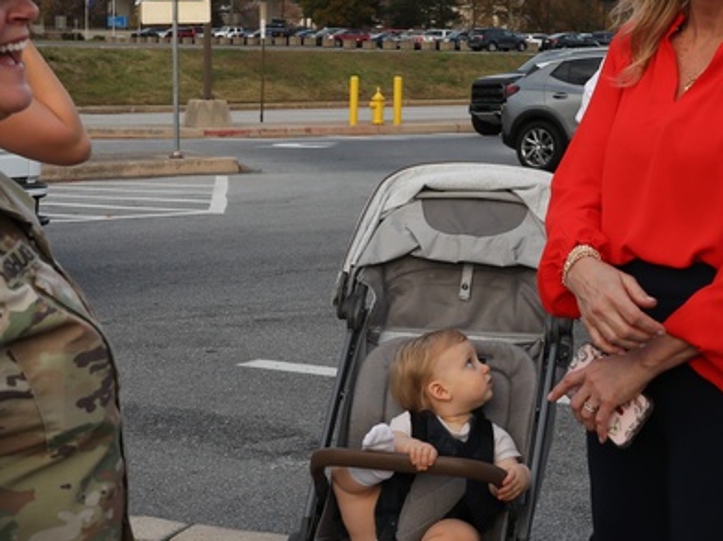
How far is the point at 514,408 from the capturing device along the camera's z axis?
11.7ft

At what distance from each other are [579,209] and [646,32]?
0.41 m

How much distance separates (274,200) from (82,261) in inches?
174

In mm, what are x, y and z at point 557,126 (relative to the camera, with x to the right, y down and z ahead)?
(2730, -2010, 18955)

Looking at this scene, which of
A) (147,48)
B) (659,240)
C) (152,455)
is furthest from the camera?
(147,48)

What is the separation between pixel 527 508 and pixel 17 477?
1504mm

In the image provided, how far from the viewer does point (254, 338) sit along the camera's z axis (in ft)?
26.7

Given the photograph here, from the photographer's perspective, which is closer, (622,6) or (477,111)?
(622,6)

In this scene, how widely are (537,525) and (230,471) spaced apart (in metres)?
1.38

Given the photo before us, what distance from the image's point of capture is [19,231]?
2.17 meters

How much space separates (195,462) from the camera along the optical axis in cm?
591

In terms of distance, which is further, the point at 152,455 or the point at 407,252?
the point at 152,455

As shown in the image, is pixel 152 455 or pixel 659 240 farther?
pixel 152 455

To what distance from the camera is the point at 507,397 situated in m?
3.57

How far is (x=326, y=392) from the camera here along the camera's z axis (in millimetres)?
6992

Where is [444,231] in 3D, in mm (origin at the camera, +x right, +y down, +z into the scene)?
(228, -106, 3758)

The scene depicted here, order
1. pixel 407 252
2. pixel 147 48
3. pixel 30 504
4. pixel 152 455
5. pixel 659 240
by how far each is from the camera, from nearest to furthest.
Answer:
pixel 30 504, pixel 659 240, pixel 407 252, pixel 152 455, pixel 147 48

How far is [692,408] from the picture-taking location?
265cm

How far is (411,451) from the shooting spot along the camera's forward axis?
3215 mm

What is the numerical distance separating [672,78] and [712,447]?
758 mm

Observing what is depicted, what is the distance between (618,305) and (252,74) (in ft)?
145

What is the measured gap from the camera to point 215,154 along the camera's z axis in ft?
71.9

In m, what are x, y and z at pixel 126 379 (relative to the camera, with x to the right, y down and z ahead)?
(-1.17, 0.54, 7.29)
